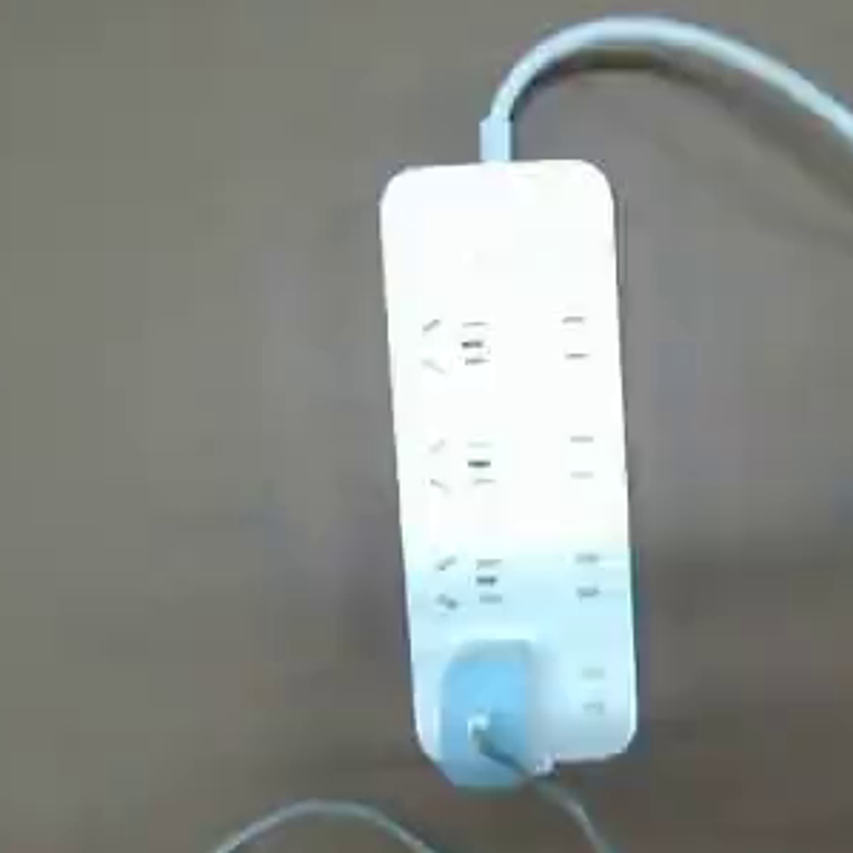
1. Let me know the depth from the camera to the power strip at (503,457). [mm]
382
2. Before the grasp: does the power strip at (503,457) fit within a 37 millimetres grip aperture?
No
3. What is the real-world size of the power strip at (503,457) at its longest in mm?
212
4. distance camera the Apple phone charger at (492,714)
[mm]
375
